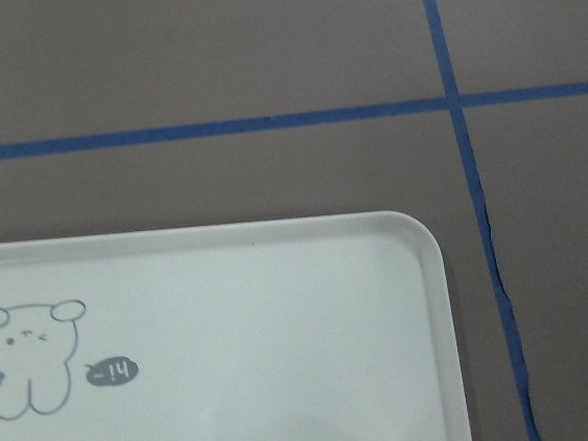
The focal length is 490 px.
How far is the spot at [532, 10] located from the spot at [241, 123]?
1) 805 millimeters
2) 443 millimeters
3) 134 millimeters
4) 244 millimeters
4) 244 millimeters
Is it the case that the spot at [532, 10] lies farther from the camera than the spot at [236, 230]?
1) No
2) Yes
2) Yes
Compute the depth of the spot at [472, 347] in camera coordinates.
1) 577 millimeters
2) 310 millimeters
2) 310 millimeters
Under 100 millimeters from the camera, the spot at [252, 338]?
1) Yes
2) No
2) No
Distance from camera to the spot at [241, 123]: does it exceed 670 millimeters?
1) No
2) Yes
1) No
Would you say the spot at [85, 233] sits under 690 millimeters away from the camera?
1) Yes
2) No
1) Yes
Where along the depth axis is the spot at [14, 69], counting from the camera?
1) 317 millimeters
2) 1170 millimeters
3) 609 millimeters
1) 317 millimeters
